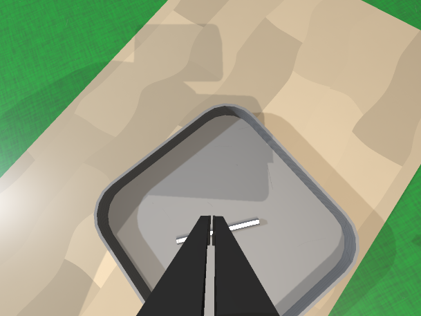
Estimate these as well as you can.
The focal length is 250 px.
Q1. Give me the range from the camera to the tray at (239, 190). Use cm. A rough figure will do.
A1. Around 20 cm.

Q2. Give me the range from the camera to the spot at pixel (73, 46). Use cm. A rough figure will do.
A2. Around 25 cm.

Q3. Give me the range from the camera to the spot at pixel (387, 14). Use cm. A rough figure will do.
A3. Around 23 cm.

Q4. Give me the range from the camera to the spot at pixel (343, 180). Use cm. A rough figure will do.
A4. Around 20 cm.

